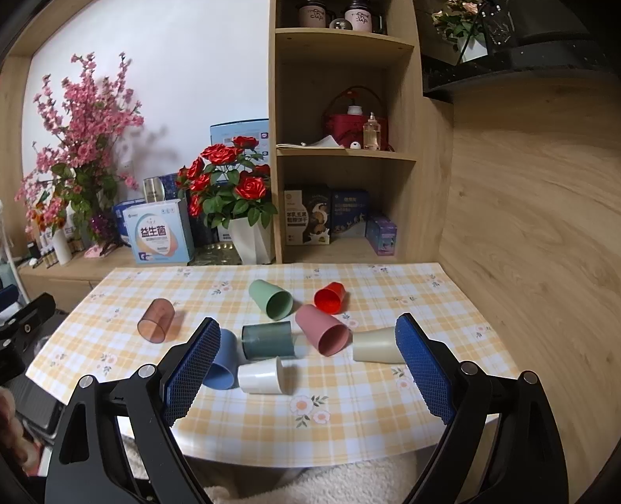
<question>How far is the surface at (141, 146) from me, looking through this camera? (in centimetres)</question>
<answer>89.0</answer>
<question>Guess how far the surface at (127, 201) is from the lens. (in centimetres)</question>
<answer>96.4</answer>
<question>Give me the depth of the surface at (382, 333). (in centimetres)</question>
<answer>40.2</answer>
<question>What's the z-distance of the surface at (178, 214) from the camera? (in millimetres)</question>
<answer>761</answer>
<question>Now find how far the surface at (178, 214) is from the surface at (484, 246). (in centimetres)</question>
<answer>95.8</answer>
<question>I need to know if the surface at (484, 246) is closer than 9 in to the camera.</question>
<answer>No.</answer>
